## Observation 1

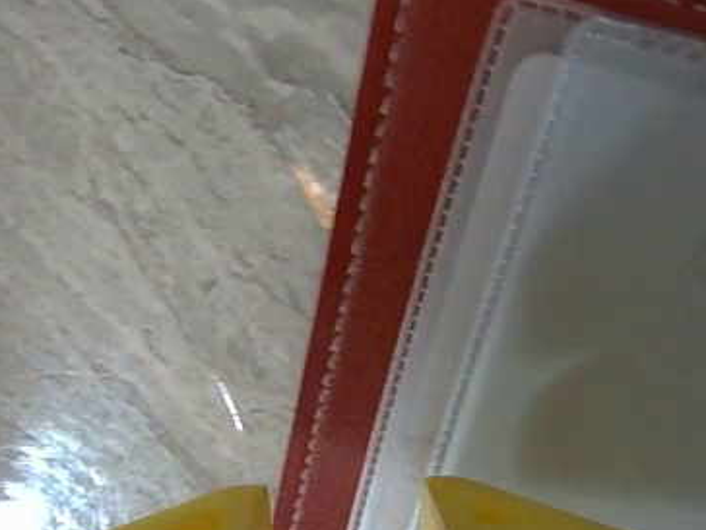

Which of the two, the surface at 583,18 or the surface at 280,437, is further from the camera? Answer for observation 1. The surface at 280,437.
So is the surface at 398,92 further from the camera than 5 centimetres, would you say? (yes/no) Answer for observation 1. Yes.
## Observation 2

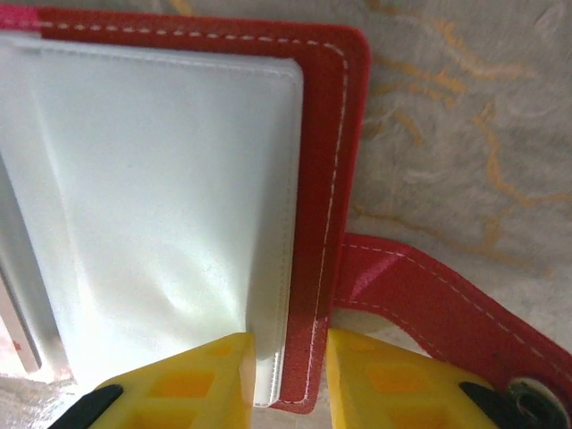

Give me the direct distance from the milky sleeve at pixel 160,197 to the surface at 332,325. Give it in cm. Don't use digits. Five centimetres.
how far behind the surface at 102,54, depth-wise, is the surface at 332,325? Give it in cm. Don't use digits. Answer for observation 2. Three centimetres.
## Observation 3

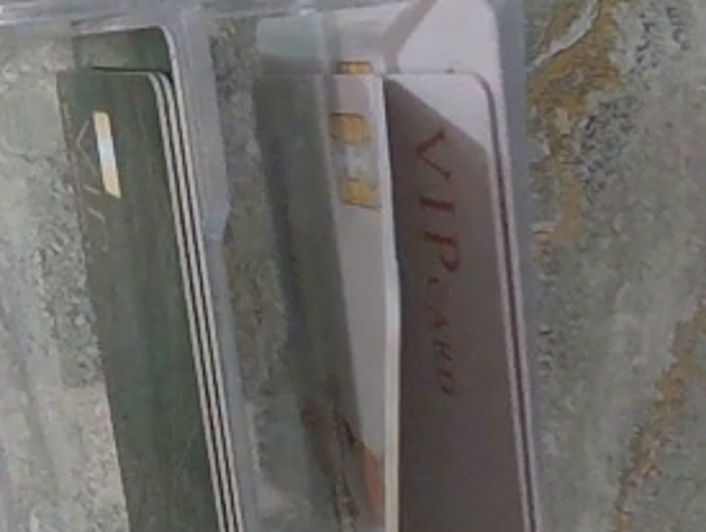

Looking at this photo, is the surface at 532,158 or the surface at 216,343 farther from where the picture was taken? The surface at 532,158.
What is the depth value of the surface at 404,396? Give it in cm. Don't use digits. Twelve centimetres.
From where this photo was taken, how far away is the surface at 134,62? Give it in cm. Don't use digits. Eleven centimetres.
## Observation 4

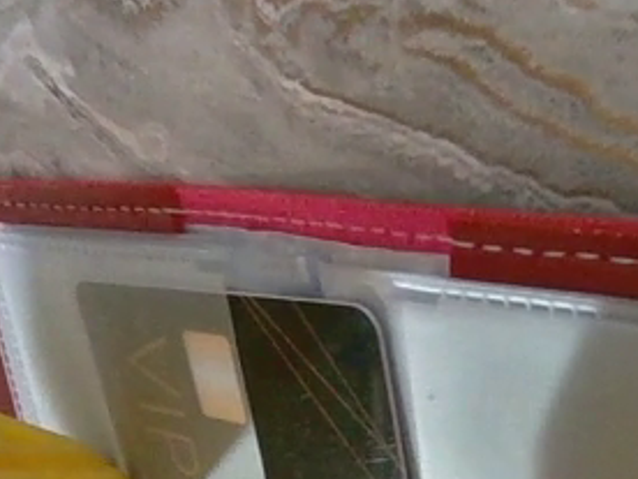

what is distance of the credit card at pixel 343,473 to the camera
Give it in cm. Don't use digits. Ten centimetres.
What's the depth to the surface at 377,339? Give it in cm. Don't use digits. Nine centimetres.
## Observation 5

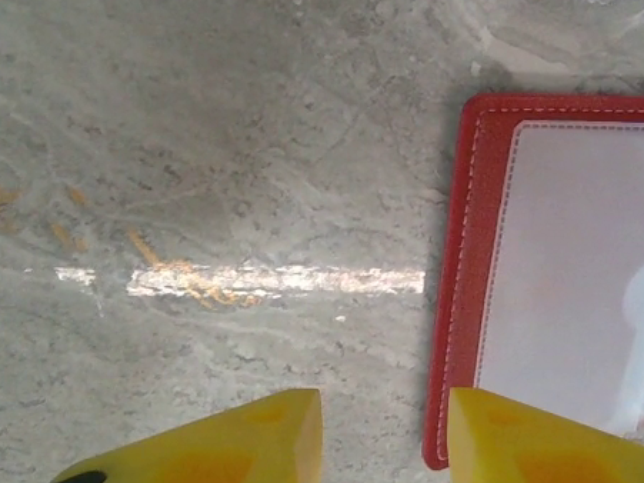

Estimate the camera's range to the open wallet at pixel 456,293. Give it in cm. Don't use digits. Fourteen centimetres.
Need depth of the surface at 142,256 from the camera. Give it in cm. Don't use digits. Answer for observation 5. Thirteen centimetres.
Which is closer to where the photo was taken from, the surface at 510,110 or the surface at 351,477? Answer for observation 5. The surface at 510,110.
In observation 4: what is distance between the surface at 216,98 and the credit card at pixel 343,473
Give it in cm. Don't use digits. Four centimetres.
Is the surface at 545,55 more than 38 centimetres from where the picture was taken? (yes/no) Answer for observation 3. No.
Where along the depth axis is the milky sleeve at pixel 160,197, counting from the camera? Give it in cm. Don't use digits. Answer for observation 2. Seven centimetres.
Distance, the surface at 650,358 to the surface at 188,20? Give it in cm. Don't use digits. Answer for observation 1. Seven centimetres.
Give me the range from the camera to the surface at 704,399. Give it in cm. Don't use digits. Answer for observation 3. Eighteen centimetres.
